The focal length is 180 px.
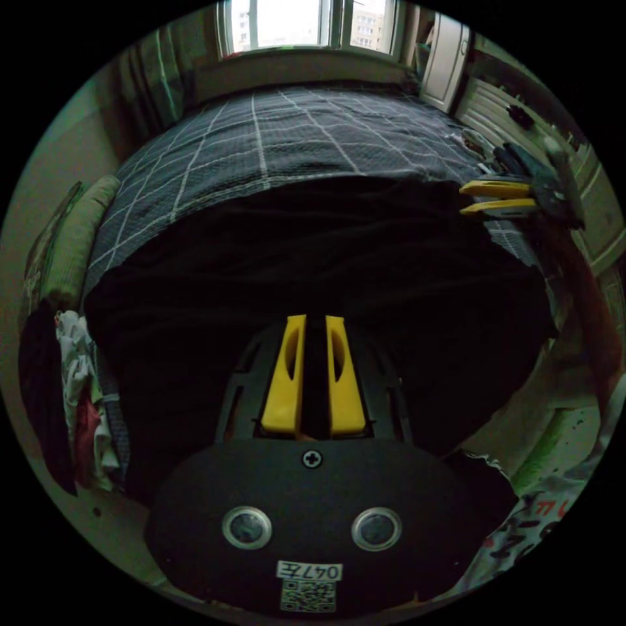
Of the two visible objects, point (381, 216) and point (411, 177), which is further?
point (411, 177)

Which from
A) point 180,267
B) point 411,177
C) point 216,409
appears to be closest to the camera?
point 216,409

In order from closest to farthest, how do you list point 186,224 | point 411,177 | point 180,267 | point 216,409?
point 216,409
point 180,267
point 186,224
point 411,177

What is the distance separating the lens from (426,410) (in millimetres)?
173

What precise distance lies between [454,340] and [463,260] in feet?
0.448

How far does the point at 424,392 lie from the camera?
7.03 inches

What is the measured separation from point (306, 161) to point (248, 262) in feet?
0.993

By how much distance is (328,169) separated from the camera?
31.0 cm

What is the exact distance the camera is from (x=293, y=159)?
1.032 ft

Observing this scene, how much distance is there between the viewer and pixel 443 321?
20.1 centimetres

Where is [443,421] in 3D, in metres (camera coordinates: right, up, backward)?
(0.156, -0.125, -0.168)

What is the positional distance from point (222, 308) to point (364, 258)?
174 millimetres

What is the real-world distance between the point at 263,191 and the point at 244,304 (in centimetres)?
21.7

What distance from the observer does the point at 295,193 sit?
25.5 cm

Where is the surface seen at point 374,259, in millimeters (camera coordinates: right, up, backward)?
(74, 73, -214)

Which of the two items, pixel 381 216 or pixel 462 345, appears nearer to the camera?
pixel 462 345

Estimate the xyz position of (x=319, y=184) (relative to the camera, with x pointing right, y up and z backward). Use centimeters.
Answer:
(0.9, 23.2, -27.0)

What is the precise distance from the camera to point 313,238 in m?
0.223

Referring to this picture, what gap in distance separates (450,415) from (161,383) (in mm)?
339

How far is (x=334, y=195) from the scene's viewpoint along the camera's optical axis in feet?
0.844

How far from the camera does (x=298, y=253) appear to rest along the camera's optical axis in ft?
0.697

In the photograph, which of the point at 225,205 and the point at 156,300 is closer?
the point at 156,300

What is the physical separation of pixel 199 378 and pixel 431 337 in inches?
10.40
